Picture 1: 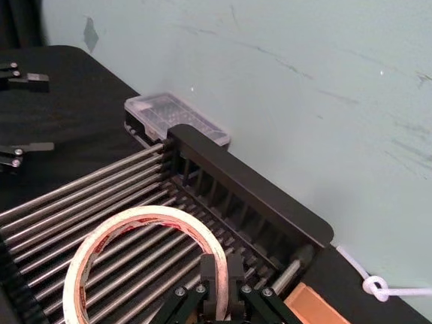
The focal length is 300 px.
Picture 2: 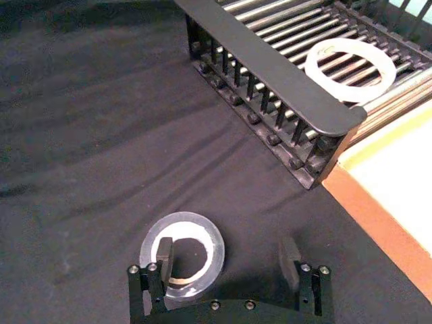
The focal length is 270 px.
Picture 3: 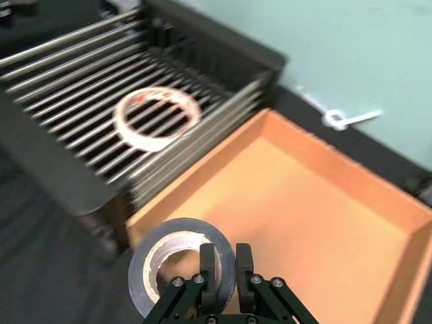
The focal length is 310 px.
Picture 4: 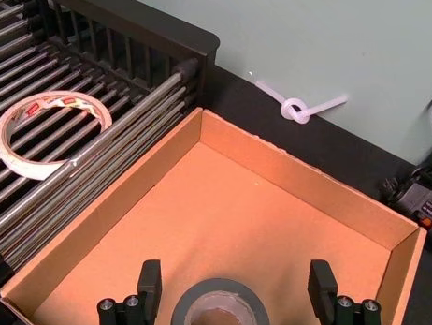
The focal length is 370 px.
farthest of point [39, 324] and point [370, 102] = point [370, 102]
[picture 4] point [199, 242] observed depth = 28 cm
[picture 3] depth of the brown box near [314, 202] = 32 cm
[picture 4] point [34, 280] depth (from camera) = 22 cm
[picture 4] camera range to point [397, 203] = 28 cm
